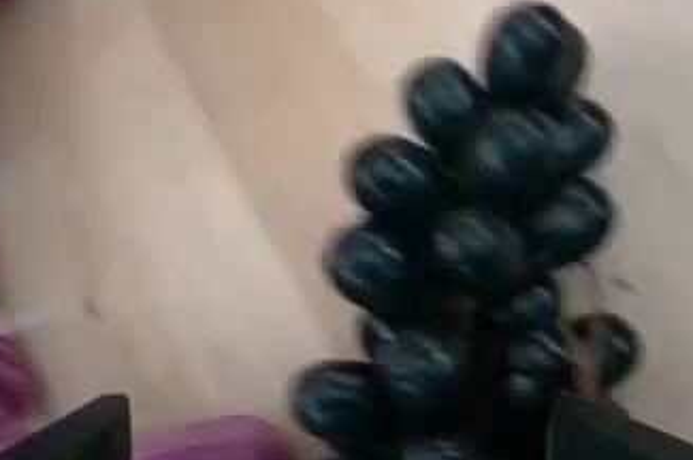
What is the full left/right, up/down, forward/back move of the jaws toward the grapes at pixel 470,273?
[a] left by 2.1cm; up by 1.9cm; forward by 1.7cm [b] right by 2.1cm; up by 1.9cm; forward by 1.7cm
[b] right by 2.1cm; up by 1.9cm; forward by 1.7cm
